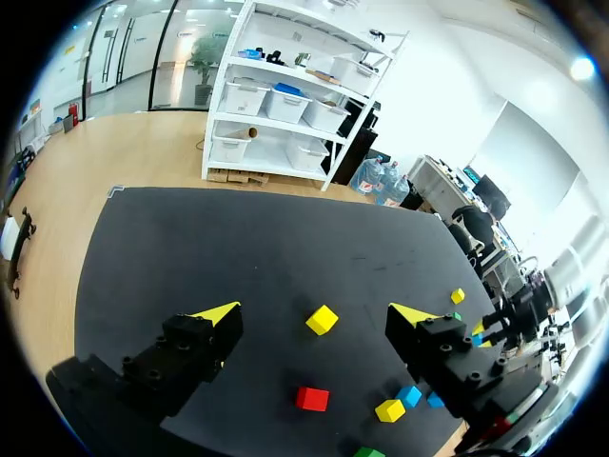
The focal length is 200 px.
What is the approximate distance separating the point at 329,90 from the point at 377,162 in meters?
0.910

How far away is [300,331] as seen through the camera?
0.264 m

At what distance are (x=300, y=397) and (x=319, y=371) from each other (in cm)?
5.1

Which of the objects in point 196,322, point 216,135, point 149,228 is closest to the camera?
point 196,322

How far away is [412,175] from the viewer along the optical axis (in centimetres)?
270.0

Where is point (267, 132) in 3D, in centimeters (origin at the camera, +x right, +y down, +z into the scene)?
(-43.2, -94.2, 169.3)

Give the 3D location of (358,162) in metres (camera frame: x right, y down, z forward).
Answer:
(0.451, -0.711, 1.908)

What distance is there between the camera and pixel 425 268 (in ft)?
1.634

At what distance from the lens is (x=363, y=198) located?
6.913 ft

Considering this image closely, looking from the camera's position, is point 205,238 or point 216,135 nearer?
point 205,238

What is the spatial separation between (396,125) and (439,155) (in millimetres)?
1075

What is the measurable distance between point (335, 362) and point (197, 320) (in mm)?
249

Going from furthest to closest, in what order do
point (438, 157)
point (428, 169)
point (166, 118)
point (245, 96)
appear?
point (428, 169) → point (438, 157) → point (166, 118) → point (245, 96)

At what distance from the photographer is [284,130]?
171.3 cm

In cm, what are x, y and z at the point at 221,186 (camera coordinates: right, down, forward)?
(-72.4, -36.5, 142.6)

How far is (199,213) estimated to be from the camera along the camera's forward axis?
32.3cm

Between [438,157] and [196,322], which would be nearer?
[196,322]

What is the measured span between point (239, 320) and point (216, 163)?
152.2 cm

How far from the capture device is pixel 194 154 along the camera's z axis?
154.5cm

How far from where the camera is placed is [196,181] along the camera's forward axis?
53.27 inches

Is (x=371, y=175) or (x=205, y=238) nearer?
(x=205, y=238)

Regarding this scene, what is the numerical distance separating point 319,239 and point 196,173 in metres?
1.485

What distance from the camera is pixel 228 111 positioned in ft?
3.533
